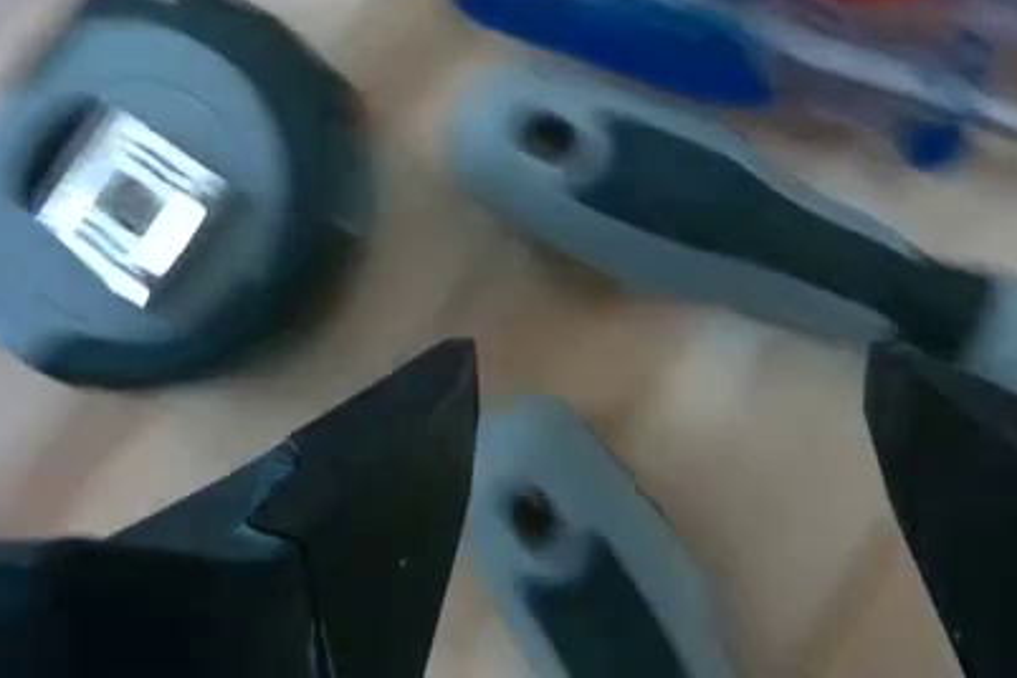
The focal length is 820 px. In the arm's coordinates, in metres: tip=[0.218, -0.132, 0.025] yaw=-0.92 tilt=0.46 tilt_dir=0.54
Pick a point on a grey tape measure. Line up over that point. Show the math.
Grey tape measure: at (153, 218)
Going straight down, the gripper lands at: (649, 360)
Offset right in the picture ≈ -0.074 m
Offset up in the picture ≈ 0.021 m
Picture right, in the arm's axes = (cos(yaw), sin(yaw)) = (cos(-0.92), sin(-0.92)) = (0.606, -0.796)
Picture up, in the arm's axes = (-sin(yaw), cos(yaw)) = (0.796, 0.606)
Move = offset right × picture right + offset up × picture up = -0.074 × (0.606, -0.796) + 0.021 × (0.796, 0.606) = (-0.028, 0.072) m
Target = tip + move = (0.218, -0.132) + (-0.028, 0.072) = (0.190, -0.060) m
Distance to move = √((-0.028)² + 0.072²) = 0.077 m
Lined up before the move (within 0.02 m)? 0.077 ≥ 0.02, so no
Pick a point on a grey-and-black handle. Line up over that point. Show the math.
Grey-and-black handle: at (631, 183)
Going straight down, the gripper lands at: (649, 360)
Offset right in the picture ≈ -0.005 m
Offset up in the picture ≈ 0.026 m
Picture right, in the arm's axes = (cos(yaw), sin(yaw)) = (cos(-0.92), sin(-0.92)) = (0.606, -0.796)
Picture up, in the arm's axes = (-sin(yaw), cos(yaw)) = (0.796, 0.606)
Move = offset right × picture right + offset up × picture up = -0.005 × (0.606, -0.796) + 0.026 × (0.796, 0.606) = (0.018, 0.020) m
Target = tip + move = (0.218, -0.132) + (0.018, 0.020) = (0.236, -0.112) m
Distance to move = √(0.018² + 0.020²) = 0.027 m
Lined up before the move (within 0.02 m)? 0.027 ≥ 0.02, so no
